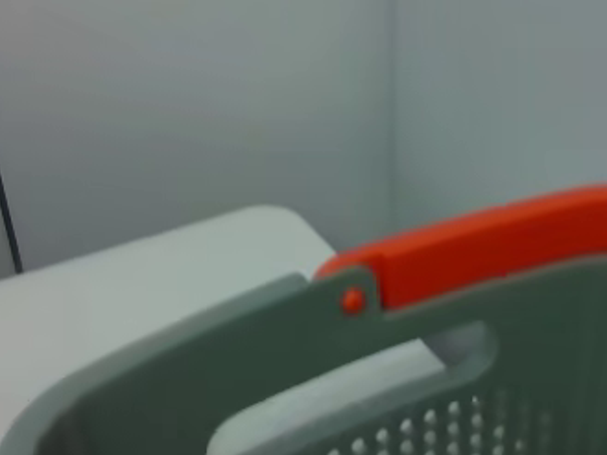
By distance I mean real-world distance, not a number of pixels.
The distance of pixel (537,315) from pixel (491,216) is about 41mm.
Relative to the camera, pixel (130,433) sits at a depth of 333mm.
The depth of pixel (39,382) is 612mm.
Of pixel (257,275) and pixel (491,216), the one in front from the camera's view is pixel (491,216).
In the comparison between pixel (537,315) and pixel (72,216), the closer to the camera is pixel (537,315).
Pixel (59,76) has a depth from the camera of 721mm.
